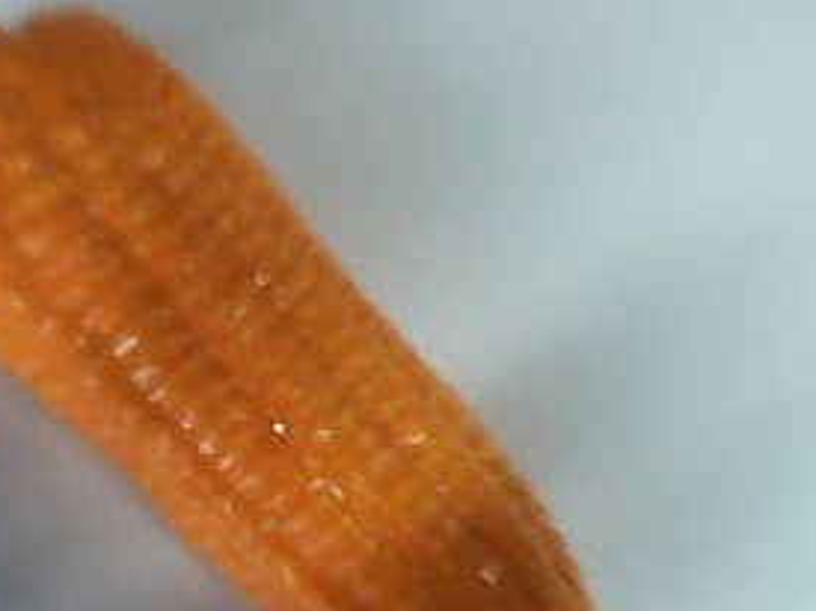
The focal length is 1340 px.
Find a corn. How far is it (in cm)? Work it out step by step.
Location: (238, 381)
Edge pixels: (147, 500), (366, 301)
Apparent size = sqrt((366 - 147)**2 + (500 - 301)**2) = 296 px
Actual size ~ 4.3 cm
Distance from the camera = focal length * actual size / apparent size = 1340 * 4.3 / 296 = 19.5 cm
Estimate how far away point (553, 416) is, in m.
0.24
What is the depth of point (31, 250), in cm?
18.2
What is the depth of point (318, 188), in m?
0.23
